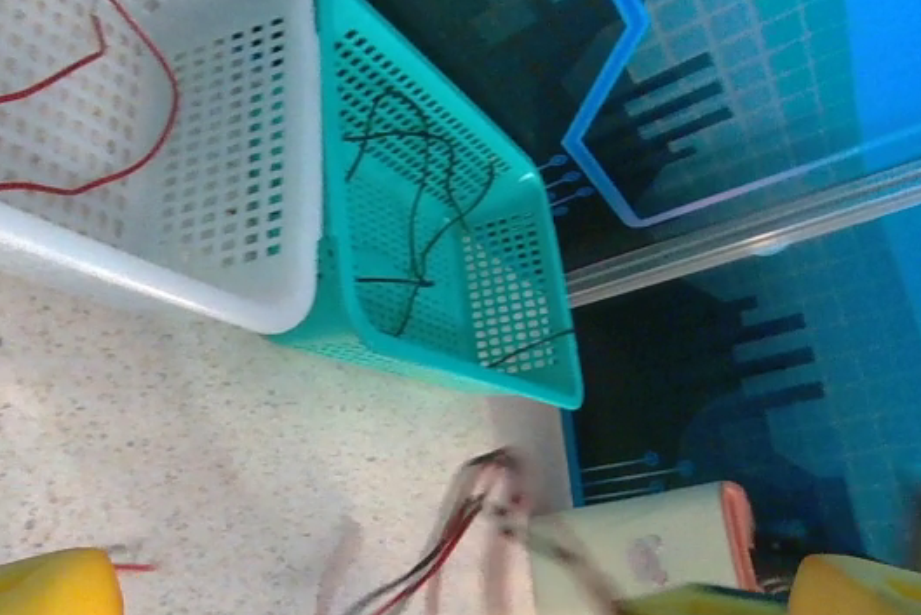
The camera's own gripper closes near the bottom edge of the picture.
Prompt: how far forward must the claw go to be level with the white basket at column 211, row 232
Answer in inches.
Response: approx. 11.1 inches

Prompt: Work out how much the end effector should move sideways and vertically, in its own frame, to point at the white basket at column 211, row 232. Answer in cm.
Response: left: 13.1 centimeters, down: 4.1 centimeters

